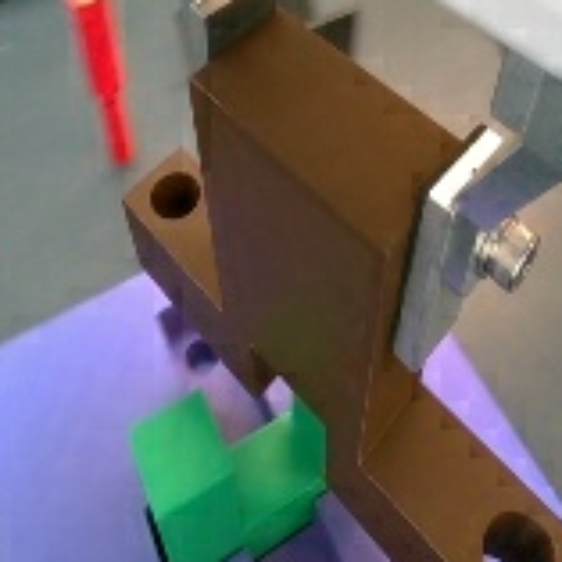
spatial distance pixel (288, 37) to pixel (538, 359) (cm):
26.6
pixel (116, 255) z-depth (cm):
38.9
nearer item, pixel (538, 359) vs pixel (302, 44):
pixel (302, 44)
